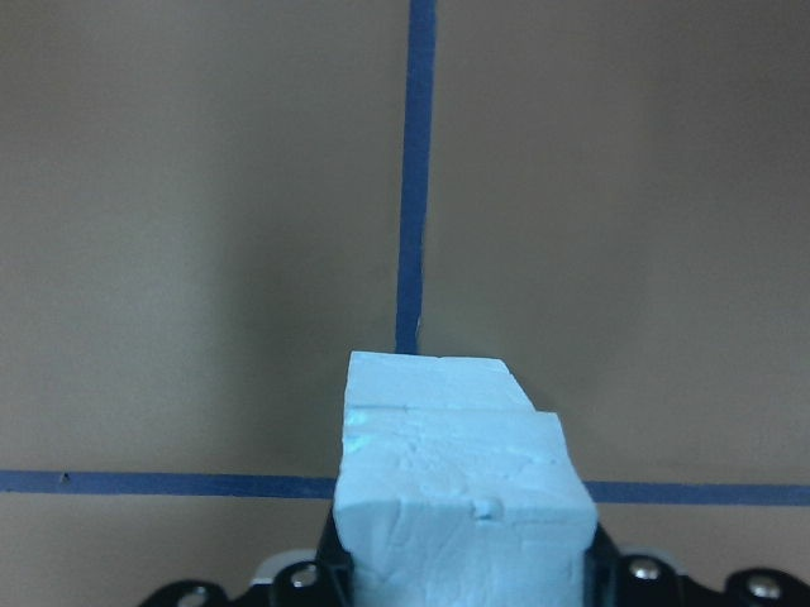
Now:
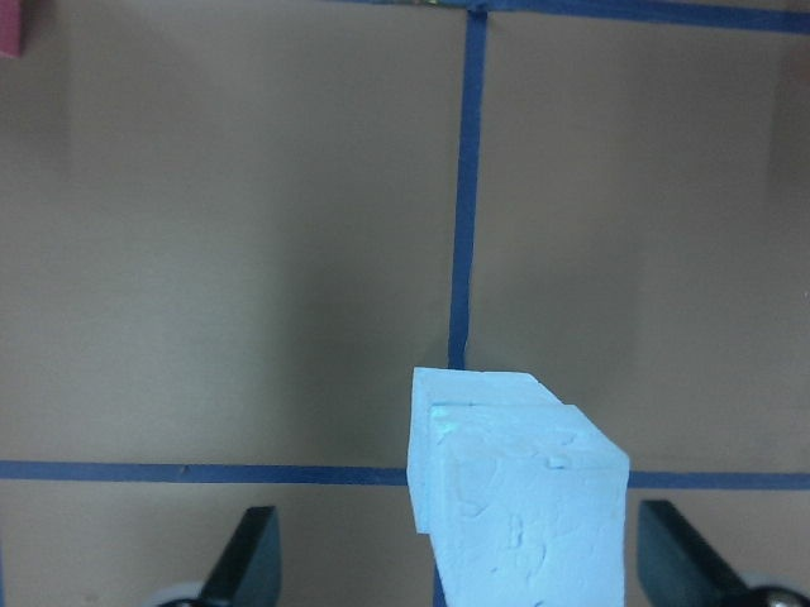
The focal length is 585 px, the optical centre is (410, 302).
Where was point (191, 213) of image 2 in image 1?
out of view
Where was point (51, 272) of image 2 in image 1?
out of view
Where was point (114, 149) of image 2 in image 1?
out of view
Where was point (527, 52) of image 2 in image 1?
out of view
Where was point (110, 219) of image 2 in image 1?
out of view
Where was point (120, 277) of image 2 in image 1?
out of view
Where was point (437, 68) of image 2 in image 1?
out of view
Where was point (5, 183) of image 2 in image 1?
out of view
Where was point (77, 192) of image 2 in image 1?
out of view
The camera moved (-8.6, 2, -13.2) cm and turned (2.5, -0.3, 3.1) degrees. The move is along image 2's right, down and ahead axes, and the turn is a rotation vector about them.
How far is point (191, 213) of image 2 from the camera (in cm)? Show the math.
Match in image 1: out of view, so can't triangulate
Estimated depth ~ 29.9 cm
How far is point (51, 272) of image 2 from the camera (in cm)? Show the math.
Match in image 1: out of view, so can't triangulate
Estimated depth ~ 30.0 cm
